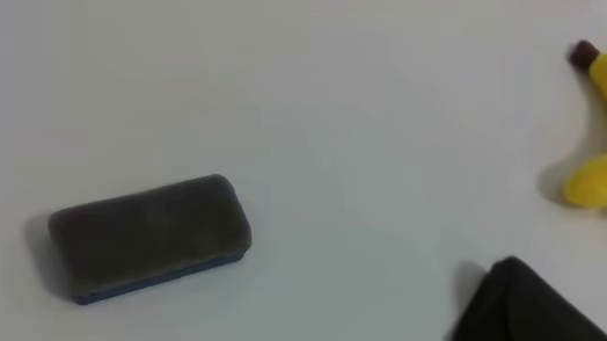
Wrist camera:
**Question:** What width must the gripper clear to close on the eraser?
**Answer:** approx. 0.06 metres

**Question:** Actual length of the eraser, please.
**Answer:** approx. 0.11 metres

